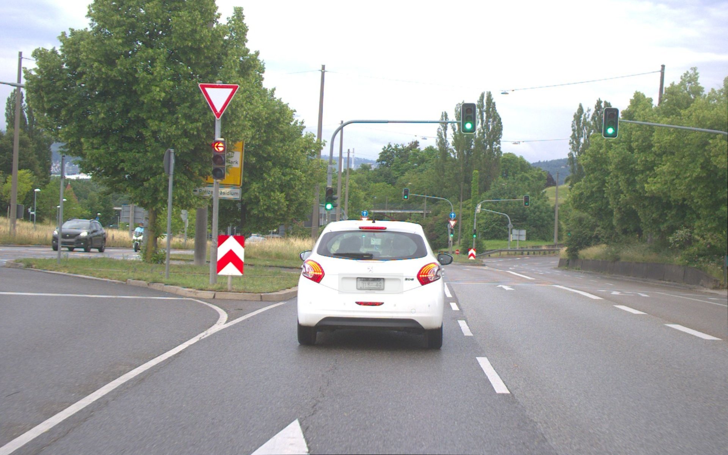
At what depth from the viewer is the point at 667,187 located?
55405 mm

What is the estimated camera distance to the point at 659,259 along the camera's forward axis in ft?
224

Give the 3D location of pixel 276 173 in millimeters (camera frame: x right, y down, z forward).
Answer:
(-3608, -2093, 55081)

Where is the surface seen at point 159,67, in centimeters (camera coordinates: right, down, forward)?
(-586, -446, 3757)

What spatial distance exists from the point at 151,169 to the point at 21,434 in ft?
95.2

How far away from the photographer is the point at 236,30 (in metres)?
37.8

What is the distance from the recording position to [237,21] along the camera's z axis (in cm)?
3935

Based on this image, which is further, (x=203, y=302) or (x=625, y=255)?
(x=625, y=255)

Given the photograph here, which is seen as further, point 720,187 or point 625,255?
point 625,255

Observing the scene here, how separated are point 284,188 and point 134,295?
30.6 metres

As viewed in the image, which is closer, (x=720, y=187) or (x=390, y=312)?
(x=390, y=312)

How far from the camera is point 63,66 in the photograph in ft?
125

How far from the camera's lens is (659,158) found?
61449mm

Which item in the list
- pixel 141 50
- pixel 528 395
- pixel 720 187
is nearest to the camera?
pixel 528 395

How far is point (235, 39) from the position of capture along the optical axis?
130ft

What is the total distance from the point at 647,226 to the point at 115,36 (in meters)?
43.6

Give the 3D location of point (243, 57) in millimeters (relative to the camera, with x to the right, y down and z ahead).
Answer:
(-3418, -4738, 37565)

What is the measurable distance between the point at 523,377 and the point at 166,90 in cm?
2562

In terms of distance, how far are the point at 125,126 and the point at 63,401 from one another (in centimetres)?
2829

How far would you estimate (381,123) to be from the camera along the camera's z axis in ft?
151

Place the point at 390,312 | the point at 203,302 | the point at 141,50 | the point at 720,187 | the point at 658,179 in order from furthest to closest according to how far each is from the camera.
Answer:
1. the point at 658,179
2. the point at 720,187
3. the point at 141,50
4. the point at 203,302
5. the point at 390,312

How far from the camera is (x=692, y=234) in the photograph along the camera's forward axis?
6068cm

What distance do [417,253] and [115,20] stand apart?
82.0ft
